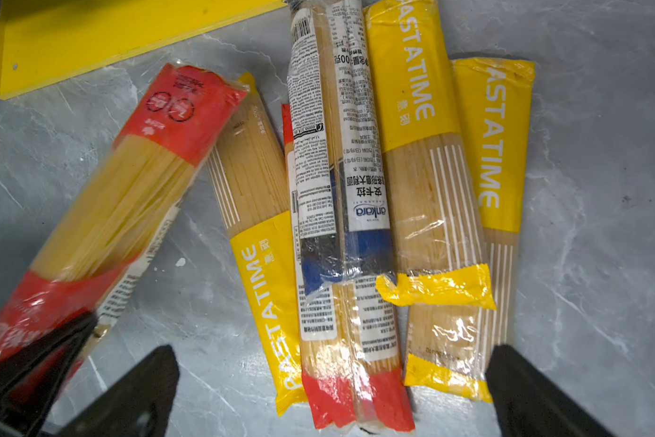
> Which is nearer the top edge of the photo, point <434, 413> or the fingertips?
the fingertips
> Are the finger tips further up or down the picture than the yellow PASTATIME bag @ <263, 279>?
down
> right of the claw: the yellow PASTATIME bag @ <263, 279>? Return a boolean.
false
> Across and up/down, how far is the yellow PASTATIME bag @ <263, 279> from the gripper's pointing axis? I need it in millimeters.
61 mm left, then 127 mm down
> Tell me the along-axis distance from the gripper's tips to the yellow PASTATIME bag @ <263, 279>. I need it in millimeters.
169 mm
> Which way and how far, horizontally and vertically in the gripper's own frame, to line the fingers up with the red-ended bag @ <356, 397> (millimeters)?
23 mm right, then 174 mm down
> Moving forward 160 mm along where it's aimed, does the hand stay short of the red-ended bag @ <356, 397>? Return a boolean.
false
